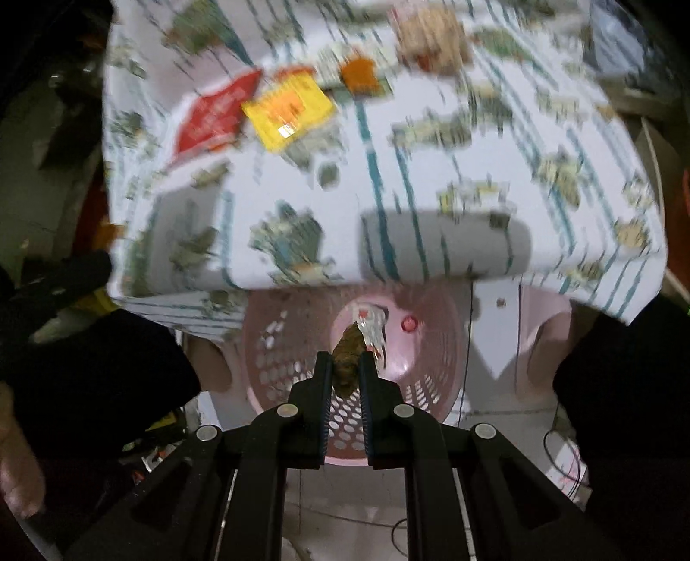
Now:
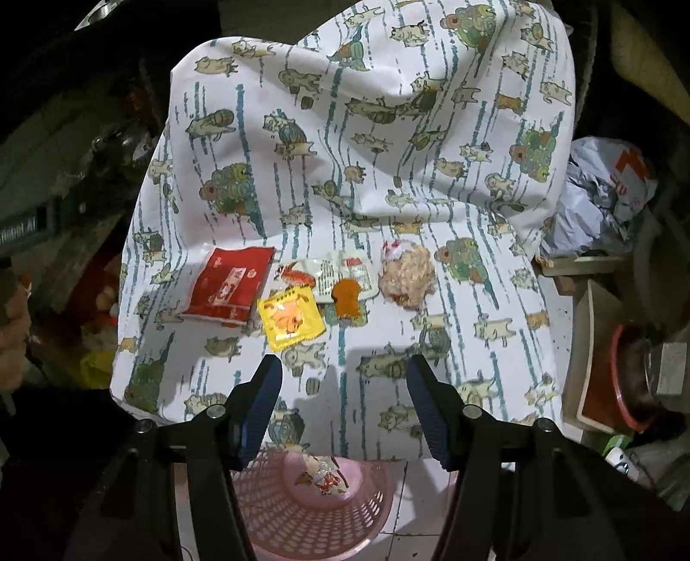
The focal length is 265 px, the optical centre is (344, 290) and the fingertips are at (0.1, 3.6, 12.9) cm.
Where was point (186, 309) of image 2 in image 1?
[170, 161]
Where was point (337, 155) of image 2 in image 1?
out of view
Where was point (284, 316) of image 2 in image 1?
[277, 105]
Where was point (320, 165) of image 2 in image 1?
out of view
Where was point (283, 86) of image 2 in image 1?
out of view
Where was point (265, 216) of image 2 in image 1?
[245, 40]
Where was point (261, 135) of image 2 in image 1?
out of view
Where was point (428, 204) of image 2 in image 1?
out of view
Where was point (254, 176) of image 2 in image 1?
[218, 1]
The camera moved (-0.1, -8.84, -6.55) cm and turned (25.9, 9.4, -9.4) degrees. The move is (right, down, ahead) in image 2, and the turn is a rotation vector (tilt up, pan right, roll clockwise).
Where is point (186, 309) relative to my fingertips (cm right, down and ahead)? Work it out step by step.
In image 1: (170, 161)
Lens distortion: too large to triangulate
Estimated depth ≈ 28.6 cm
Right of the camera ≈ -19.6 cm
Down from the camera ≈ 2.3 cm
Offset = (right, down, depth) − fingertips = (-19.6, 2.3, 28.6) − (0.1, 3.6, 12.9) = (-19.7, -1.3, 15.7) cm
Would the fingertips close on that exact spot? no
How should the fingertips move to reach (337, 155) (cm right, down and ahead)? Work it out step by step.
In image 1: out of view, so can't triangulate
Estimated depth ≈ 27.9 cm
Right of the camera ≈ -0.8 cm
Down from the camera ≈ -15.7 cm
Offset = (right, down, depth) − fingertips = (-0.8, -15.7, 27.9) − (0.1, 3.6, 12.9) = (-0.9, -19.3, 15.0) cm
Would the fingertips close on that exact spot? no
